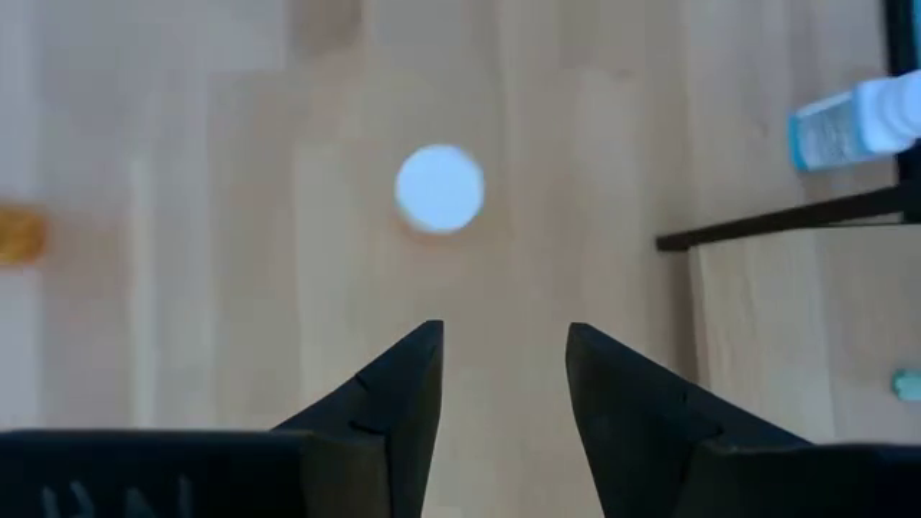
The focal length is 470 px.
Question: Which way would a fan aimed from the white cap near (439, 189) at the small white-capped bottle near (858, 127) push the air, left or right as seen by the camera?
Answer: Right

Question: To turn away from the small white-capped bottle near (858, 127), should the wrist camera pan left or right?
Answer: Left

